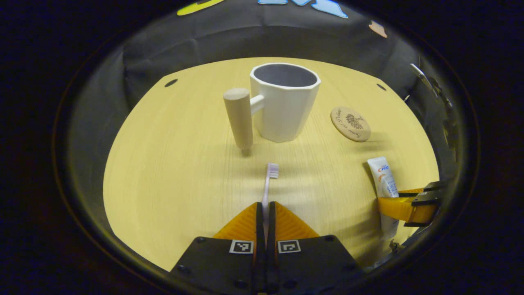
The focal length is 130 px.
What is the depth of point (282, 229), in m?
0.09
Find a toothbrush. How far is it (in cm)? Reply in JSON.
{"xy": [272, 174], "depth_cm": 17.7}
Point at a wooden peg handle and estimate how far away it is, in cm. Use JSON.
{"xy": [237, 94], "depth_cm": 10.4}
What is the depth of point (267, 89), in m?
0.12
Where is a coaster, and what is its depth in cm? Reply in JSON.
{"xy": [350, 123], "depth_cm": 22.0}
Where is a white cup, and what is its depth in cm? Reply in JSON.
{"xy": [284, 83], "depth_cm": 17.1}
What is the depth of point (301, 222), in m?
0.10
